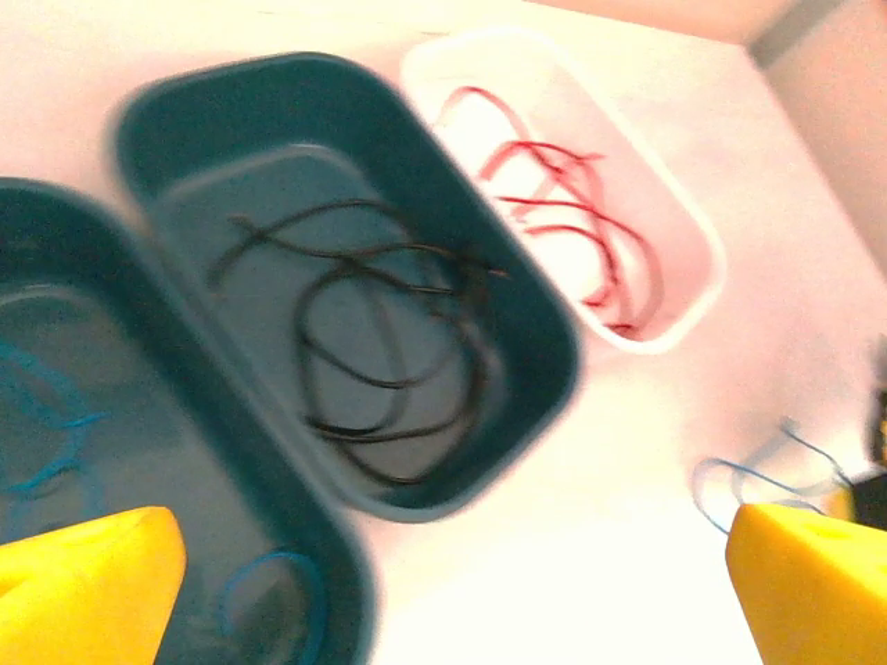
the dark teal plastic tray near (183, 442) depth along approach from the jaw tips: 14 cm.
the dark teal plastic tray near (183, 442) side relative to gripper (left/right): Left.
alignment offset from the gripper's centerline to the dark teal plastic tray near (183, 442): Left: 12 cm, down: 8 cm.
